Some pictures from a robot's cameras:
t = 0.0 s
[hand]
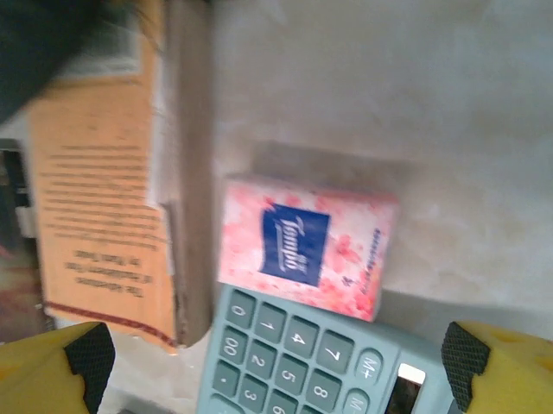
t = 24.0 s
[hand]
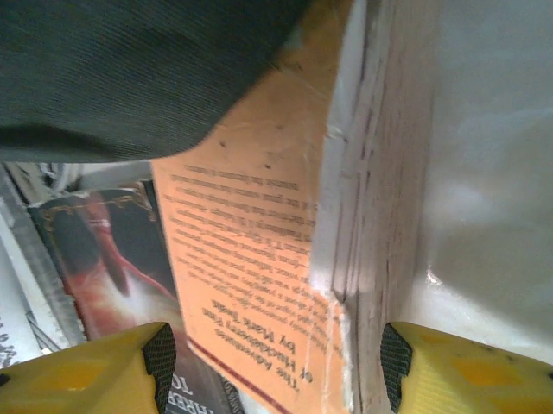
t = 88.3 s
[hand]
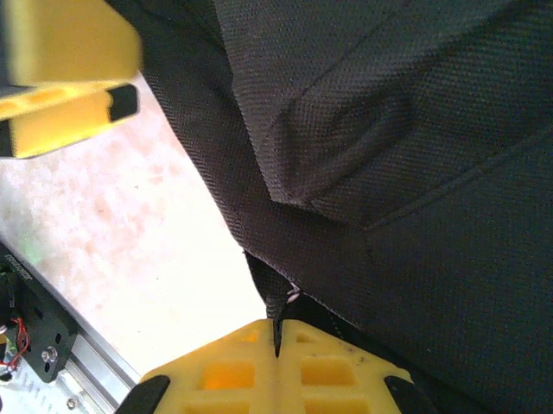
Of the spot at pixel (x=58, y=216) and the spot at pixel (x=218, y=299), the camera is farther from the spot at pixel (x=58, y=216).
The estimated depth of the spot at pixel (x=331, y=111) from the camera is 7.9 centimeters.
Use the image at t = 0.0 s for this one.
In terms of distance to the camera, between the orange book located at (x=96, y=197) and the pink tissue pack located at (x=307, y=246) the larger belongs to the orange book.
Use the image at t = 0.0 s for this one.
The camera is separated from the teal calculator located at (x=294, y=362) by 16.9 centimeters.
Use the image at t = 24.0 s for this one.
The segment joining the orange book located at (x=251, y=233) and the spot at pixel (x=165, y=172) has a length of 4.9 centimeters.
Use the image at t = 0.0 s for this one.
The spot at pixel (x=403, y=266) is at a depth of 16.3 centimeters.
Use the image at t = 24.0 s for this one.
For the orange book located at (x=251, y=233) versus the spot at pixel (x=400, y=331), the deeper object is the orange book located at (x=251, y=233).
